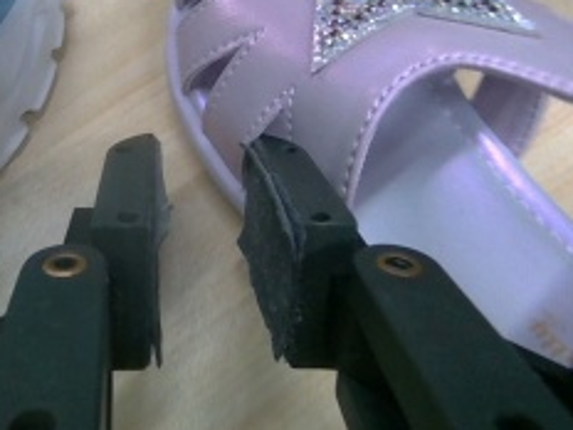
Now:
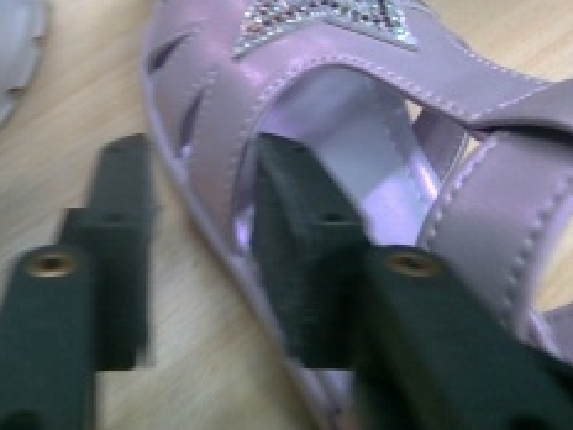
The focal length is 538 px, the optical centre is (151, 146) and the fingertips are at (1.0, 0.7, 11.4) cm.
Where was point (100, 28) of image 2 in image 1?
[128, 35]
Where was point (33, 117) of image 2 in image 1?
[53, 141]
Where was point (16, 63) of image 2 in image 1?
[31, 82]
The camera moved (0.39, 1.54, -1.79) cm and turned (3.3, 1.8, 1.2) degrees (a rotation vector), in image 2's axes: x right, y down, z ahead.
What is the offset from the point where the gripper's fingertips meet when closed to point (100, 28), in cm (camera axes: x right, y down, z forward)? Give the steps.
Match in image 1: (128, 35)
Lens distortion: small
Corrected for the turn = (128, 35) rotated by (-3.3, -1.8, -1.2) degrees = (109, 67)
Parallax in y = 67 − 28 = 39 px
Pixels from centre = 67 − 146 = -79 px
Depth = (focal length × move down − pixels from centre × move ahead) ÷ parallax = (538 × 1.54 − (-79) × (-1.79)) ÷ 39 = (828.52 − 141.41) ÷ 39 = 687.11 ÷ 39 = 17.6 cm
Right of the camera = (x − centre x) × depth ÷ focal length = (100 − 151) × 17.6 ÷ 538 = -1.7 cm
Down from the camera = (y − centre y) × depth ÷ focal length = (28 − 146) × 17.6 ÷ 538 = -3.9 cm
From the fingertips = (right, down, depth) − fingertips = (-1.7, -3.9, 17.6) − (1.0, 0.7, 11.4) = (-2.7, -4.6, 6.2) cm
Between the fingers? no
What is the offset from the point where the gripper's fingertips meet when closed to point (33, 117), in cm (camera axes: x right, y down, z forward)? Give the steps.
Match in image 1: (53, 141)
Lens distortion: small
Corrected for the turn = (53, 141) rotated by (-3.3, -1.8, -1.2) degrees = (36, 174)
Parallax in y = 174 − 117 = 57 px
Pixels from centre = 174 − 146 = 28 px
Depth = (focal length × move down − pixels from centre × move ahead) ÷ parallax = (538 × 1.54 − 28 × (-1.79)) ÷ 57 = (828.52 − (-50.12)) ÷ 57 = 878.64 ÷ 57 = 15.4 cm
Right of the camera = (x − centre x) × depth ÷ focal length = (33 − 151) × 15.4 ÷ 538 = -3.4 cm
Down from the camera = (y − centre y) × depth ÷ focal length = (117 − 146) × 15.4 ÷ 538 = -0.8 cm
From the fingertips = (right, down, depth) − fingertips = (-3.4, -0.8, 15.4) − (1.0, 0.7, 11.4) = (-4.4, -1.5, 4.0) cm
Between the fingers? no
